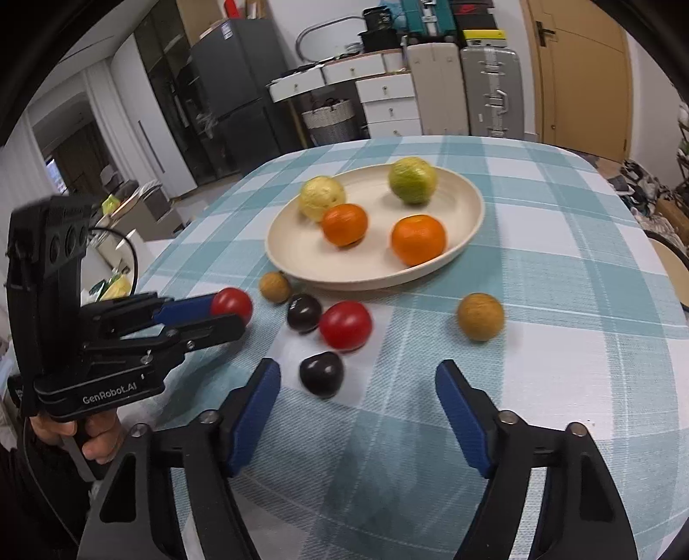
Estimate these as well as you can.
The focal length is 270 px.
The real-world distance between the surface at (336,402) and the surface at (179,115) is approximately 401.9 cm.
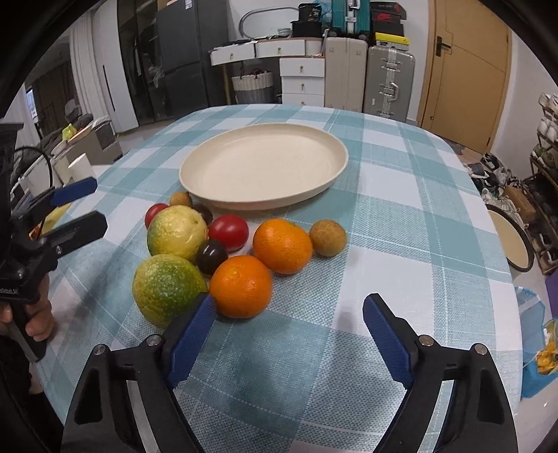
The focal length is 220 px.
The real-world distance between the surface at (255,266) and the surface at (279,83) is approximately 229.1 cm.
